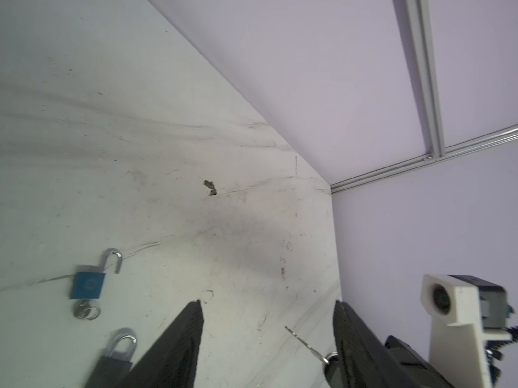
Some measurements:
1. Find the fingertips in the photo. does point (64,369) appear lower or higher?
Lower.
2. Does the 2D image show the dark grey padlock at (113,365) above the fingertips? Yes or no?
No.
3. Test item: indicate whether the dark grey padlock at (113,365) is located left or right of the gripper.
left
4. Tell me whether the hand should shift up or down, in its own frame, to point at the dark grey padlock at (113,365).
down
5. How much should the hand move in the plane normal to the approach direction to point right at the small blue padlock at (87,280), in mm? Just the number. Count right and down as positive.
-186, 90
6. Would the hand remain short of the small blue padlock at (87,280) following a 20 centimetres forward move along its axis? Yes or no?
No.
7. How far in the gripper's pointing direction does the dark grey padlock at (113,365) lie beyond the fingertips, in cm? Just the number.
6.5
